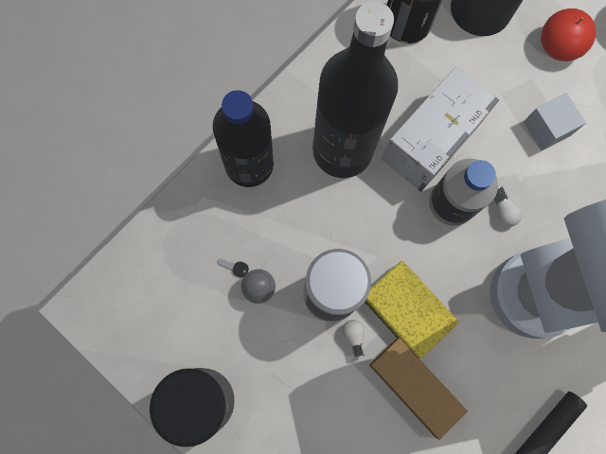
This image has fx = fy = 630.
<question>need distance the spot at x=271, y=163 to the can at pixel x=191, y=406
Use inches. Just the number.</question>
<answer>12</answer>
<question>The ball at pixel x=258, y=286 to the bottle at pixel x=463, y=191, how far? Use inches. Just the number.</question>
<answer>10</answer>
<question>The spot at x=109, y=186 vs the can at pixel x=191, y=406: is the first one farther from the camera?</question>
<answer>yes</answer>
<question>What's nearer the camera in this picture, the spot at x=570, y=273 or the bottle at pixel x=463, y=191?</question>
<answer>spot at x=570, y=273</answer>
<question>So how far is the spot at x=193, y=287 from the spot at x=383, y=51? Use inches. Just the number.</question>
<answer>14</answer>
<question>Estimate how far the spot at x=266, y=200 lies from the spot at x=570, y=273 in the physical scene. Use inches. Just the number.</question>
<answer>15</answer>
